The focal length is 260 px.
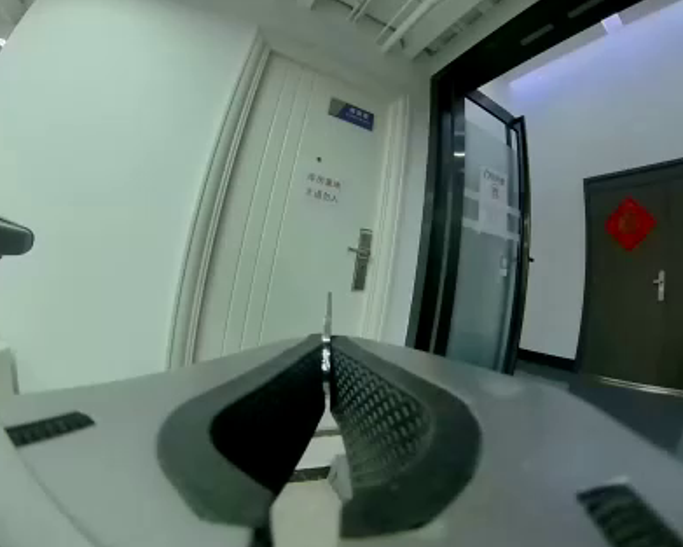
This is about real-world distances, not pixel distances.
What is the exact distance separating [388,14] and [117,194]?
197.0cm

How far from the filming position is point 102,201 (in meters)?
0.845

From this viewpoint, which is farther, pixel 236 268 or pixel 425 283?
pixel 425 283

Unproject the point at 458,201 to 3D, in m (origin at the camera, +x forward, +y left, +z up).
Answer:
(1.454, -0.698, 0.401)

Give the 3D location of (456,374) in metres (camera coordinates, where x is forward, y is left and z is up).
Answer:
(0.082, -0.036, -0.033)

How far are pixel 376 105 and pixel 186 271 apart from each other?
1.417 metres

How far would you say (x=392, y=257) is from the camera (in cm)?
145.5

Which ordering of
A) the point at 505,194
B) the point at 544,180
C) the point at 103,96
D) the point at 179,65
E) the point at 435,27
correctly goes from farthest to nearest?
the point at 544,180 > the point at 505,194 > the point at 435,27 > the point at 179,65 > the point at 103,96

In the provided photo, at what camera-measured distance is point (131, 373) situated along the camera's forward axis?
97.1cm

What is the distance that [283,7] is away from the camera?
105.7 centimetres

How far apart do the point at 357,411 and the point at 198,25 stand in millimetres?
1705

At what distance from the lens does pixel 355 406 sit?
0.322 feet

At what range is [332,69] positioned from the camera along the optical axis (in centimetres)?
124.1

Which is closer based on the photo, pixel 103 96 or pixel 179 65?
pixel 103 96

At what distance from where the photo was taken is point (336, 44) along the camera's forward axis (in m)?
1.233

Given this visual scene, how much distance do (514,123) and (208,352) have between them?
2.603 m

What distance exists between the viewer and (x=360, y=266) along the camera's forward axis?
1.441 m

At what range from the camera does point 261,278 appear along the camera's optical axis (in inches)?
48.33

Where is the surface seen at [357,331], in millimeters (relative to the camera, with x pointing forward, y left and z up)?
(1467, -86, -316)

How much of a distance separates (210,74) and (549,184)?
4019 mm

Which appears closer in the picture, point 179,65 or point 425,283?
point 179,65

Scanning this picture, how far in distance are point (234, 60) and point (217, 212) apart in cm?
81.0

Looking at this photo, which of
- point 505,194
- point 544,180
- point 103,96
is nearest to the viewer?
point 103,96
